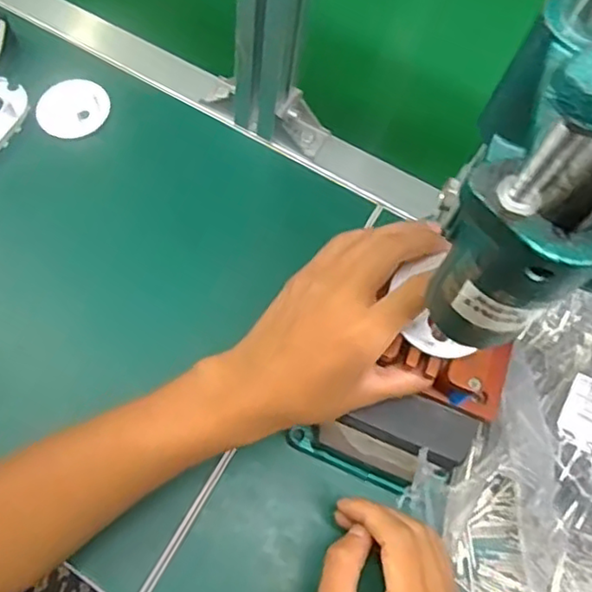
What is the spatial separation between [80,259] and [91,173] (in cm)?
7.6

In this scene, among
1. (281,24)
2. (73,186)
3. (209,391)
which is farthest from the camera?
(73,186)

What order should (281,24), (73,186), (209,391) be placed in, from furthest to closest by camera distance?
(73,186), (281,24), (209,391)

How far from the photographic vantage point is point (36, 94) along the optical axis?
53.4 centimetres

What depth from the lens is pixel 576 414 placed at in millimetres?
448

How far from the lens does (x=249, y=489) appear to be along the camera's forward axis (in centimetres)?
44.5

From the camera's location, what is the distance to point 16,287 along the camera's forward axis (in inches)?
19.54

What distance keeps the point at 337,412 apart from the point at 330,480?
76mm

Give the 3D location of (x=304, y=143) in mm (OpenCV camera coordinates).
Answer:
(5, -134, 539)

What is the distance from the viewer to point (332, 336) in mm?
356

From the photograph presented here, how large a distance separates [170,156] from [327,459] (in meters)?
0.294

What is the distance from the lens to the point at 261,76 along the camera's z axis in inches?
18.50

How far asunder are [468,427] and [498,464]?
55 millimetres

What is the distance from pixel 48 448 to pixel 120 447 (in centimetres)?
4.3

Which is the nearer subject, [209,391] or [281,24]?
[209,391]

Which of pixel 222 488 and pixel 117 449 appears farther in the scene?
pixel 222 488

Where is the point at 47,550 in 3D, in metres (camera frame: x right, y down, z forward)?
(-0.149, 0.149, 0.382)

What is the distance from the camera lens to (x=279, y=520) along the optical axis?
0.437 meters

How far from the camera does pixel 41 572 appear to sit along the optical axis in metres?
0.382

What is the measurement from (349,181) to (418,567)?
0.317 m

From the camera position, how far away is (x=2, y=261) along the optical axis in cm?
50.0

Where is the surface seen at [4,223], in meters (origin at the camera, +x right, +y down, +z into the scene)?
(-0.244, -0.061, 0.507)
